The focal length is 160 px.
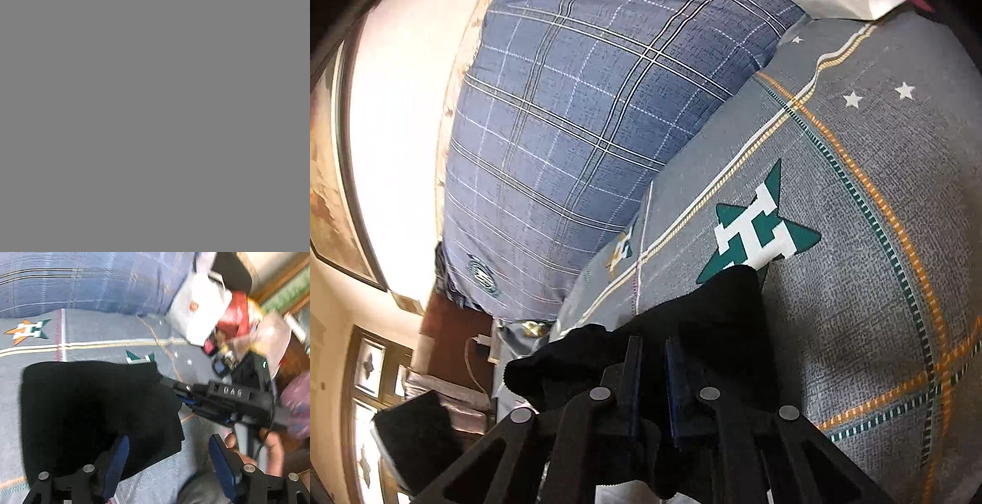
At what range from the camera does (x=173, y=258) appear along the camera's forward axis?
424mm

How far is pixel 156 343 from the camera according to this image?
41.4 cm

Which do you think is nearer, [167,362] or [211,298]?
[167,362]

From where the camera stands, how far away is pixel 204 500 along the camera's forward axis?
7.52 inches

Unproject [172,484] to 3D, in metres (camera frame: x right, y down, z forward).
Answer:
(0.027, 0.181, 0.230)

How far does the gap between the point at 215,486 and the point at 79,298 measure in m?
0.523

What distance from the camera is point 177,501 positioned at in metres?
0.218

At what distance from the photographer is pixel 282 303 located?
94.7cm

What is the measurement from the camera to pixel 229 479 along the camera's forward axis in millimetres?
63

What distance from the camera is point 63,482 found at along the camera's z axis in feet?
0.196

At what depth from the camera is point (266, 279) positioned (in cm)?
106.4

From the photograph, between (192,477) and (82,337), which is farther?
(82,337)

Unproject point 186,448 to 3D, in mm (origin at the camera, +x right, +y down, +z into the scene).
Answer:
(61, 136, 285)

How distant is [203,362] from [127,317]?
270mm

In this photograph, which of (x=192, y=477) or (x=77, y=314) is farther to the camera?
(x=77, y=314)

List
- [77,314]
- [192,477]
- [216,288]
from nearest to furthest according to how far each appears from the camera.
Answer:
[192,477]
[77,314]
[216,288]

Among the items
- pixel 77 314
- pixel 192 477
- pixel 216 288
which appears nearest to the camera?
pixel 192 477

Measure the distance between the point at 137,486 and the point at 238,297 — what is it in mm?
722

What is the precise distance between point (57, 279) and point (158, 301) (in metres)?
0.346

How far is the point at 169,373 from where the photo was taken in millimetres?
368

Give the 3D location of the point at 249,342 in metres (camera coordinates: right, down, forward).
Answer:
(0.338, -0.138, 0.501)

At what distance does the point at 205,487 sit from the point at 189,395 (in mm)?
162

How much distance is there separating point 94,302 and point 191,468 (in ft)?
1.566
